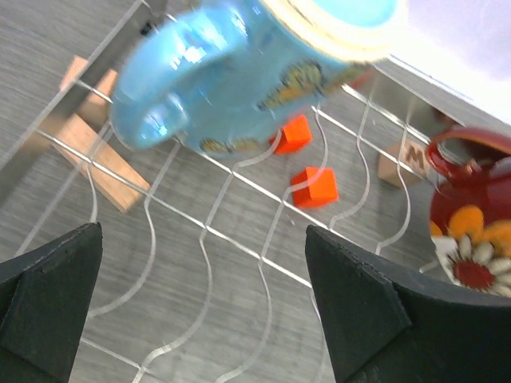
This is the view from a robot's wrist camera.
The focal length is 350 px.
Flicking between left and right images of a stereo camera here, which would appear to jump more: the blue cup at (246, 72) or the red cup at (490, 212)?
The blue cup.
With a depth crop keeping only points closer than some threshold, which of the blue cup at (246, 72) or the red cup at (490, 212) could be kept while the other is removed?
The blue cup.
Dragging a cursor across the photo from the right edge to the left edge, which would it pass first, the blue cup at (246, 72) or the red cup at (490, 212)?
The red cup.
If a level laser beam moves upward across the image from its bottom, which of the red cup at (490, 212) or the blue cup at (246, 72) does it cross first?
The red cup.
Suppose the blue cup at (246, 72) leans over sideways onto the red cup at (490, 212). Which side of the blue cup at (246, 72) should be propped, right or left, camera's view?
Right.
